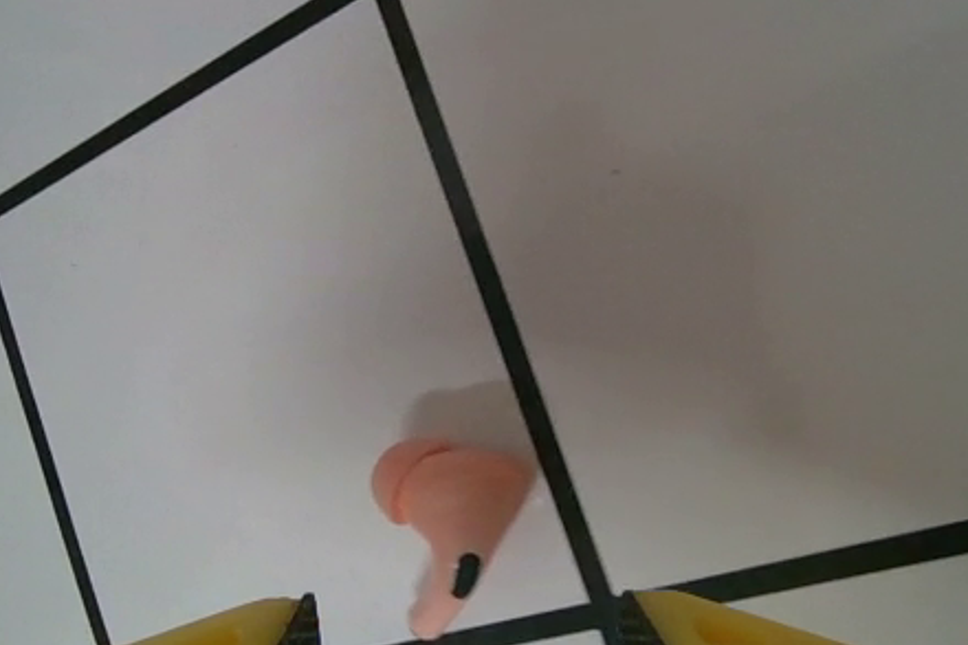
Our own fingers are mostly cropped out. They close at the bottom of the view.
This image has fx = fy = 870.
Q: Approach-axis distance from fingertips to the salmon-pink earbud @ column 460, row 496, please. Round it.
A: 3 centimeters
